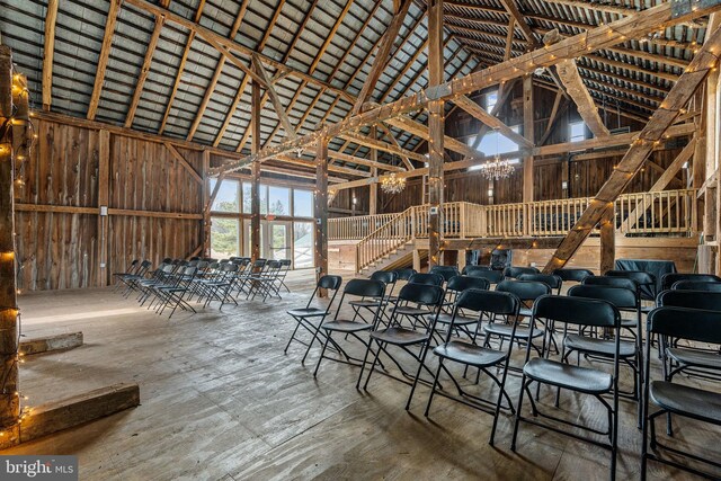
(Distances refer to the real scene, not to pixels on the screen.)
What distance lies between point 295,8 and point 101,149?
274 inches

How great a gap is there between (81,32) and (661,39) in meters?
12.4

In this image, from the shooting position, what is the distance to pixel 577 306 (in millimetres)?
2367

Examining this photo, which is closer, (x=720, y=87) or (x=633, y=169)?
(x=633, y=169)

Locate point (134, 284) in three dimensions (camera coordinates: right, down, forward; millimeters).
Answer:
(-6012, 1169, 9039)

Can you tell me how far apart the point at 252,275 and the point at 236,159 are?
6752 mm

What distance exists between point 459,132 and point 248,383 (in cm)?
1524

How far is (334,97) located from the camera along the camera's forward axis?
41.7 ft

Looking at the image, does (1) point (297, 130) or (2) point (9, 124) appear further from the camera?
(1) point (297, 130)

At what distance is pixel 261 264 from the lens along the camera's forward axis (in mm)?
8500

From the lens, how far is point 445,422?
2.34 metres

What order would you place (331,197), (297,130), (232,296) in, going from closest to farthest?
(232,296), (297,130), (331,197)

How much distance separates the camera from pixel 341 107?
13164 mm

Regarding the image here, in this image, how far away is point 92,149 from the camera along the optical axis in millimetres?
10000

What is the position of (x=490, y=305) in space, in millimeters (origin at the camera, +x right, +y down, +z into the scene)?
(1053, 529, 2748)

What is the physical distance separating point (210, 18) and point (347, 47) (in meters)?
4.22

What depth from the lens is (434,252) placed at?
5969 millimetres

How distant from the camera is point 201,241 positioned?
40.2ft

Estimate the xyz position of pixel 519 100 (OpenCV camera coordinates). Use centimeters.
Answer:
(651, -571, 1388)

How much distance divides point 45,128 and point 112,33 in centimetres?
338

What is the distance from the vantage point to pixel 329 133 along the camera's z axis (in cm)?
786

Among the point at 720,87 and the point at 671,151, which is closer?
the point at 720,87

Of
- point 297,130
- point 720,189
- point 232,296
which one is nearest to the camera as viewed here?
point 720,189
